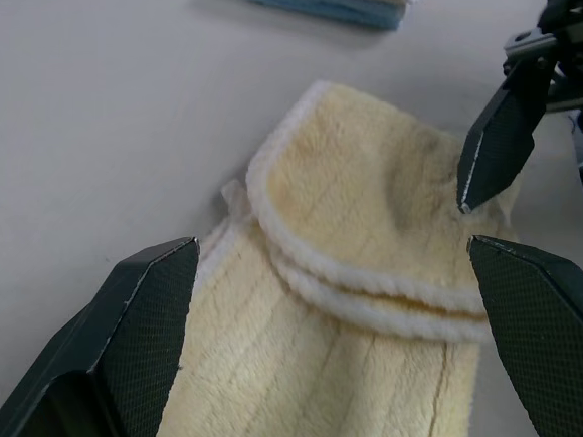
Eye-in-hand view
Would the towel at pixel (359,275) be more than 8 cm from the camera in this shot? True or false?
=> true
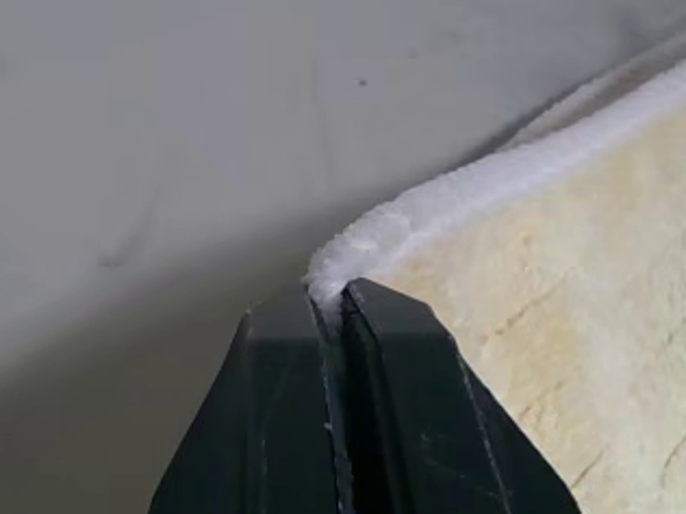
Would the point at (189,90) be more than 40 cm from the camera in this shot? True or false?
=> false
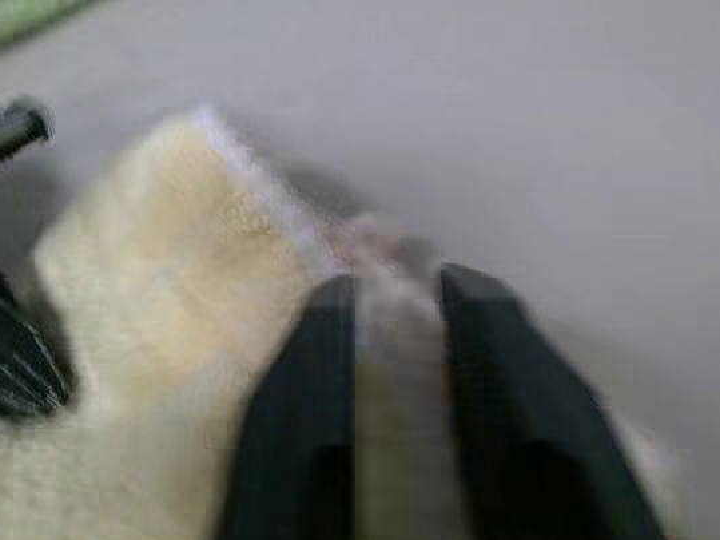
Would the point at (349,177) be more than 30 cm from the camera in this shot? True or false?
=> false
